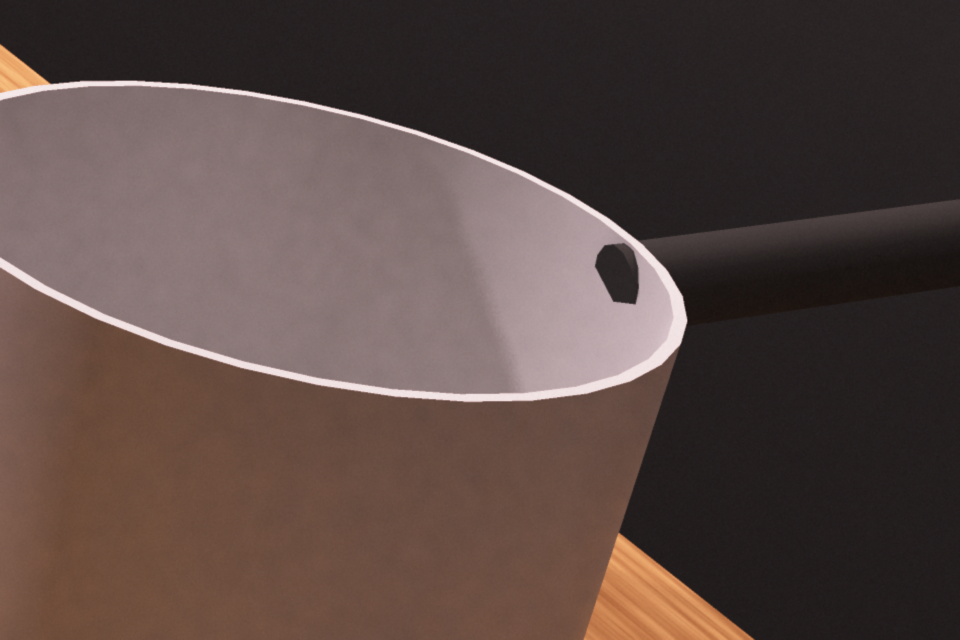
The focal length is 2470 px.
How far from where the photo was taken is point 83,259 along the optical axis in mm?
608

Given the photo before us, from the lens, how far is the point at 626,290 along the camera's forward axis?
57.5cm

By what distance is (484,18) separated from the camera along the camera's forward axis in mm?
1191

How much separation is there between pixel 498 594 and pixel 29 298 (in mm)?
112

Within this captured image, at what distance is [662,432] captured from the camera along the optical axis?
110.7 cm

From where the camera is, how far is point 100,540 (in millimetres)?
479

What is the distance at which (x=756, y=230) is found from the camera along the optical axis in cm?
59.1

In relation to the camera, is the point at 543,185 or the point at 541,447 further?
the point at 543,185

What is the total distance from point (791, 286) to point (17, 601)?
203 mm

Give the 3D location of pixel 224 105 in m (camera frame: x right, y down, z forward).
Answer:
(-0.063, -0.053, 0.609)

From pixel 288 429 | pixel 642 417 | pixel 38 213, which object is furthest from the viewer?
pixel 38 213

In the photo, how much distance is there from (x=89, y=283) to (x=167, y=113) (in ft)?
0.15

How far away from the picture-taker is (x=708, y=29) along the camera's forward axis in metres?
1.07

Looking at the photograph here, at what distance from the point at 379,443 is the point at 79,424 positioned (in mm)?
58

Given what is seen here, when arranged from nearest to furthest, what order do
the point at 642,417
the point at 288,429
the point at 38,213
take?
1. the point at 288,429
2. the point at 642,417
3. the point at 38,213

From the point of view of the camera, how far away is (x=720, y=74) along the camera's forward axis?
1.07m

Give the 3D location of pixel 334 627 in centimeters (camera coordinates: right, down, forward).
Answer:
(-2.9, 6.0, 48.4)

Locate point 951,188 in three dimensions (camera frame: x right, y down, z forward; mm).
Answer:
(186, -52, 971)

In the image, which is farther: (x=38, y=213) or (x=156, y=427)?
(x=38, y=213)

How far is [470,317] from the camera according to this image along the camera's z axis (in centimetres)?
61.9

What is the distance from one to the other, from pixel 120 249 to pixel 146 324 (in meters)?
0.02

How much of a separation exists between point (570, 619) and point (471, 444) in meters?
0.07
